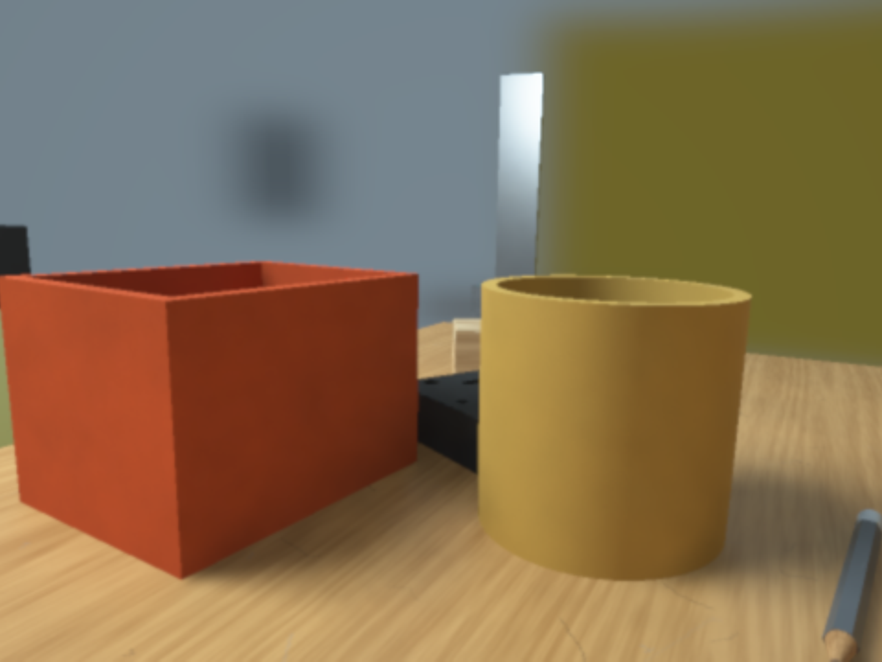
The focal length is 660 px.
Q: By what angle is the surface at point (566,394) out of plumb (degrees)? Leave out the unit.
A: 0
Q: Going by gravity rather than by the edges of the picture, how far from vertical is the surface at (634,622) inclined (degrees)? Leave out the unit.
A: 90
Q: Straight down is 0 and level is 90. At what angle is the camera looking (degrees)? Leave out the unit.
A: 80
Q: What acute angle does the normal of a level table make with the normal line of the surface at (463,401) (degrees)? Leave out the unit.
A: 2
